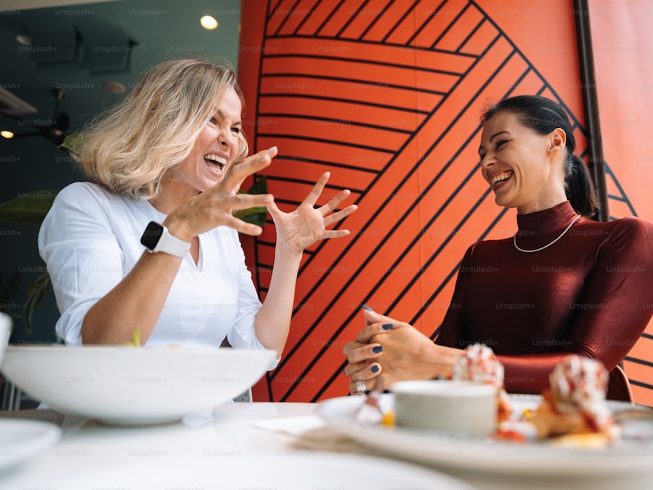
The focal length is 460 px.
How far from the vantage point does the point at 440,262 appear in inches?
102

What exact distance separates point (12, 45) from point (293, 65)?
330 centimetres

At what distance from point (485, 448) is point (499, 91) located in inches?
107

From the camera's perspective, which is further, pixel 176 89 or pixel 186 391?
pixel 176 89

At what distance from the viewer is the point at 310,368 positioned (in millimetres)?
2581

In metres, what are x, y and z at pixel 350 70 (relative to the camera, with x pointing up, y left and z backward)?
(1.07, -0.14, -2.81)

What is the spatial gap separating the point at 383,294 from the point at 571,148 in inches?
48.5

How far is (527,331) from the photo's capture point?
56.4 inches

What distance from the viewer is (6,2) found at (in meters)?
4.02

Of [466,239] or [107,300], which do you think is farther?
[466,239]

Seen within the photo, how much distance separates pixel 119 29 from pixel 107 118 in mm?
3052

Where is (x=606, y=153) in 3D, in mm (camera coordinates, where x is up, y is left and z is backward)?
(511, -1558, -2544)

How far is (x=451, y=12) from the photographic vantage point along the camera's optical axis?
278cm

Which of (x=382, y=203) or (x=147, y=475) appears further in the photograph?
(x=382, y=203)

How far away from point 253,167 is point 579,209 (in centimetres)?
144

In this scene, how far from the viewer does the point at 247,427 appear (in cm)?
60

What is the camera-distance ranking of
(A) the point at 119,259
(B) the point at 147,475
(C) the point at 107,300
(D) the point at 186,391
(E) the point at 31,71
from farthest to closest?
1. (E) the point at 31,71
2. (A) the point at 119,259
3. (C) the point at 107,300
4. (D) the point at 186,391
5. (B) the point at 147,475

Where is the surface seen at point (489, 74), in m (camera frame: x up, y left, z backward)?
(1.01, -0.96, -2.71)

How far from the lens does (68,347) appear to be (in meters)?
0.51

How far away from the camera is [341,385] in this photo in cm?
254

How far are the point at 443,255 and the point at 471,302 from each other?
0.97 meters

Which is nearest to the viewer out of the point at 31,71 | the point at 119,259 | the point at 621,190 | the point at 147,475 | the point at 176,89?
the point at 147,475

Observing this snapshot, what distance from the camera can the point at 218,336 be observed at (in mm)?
1462
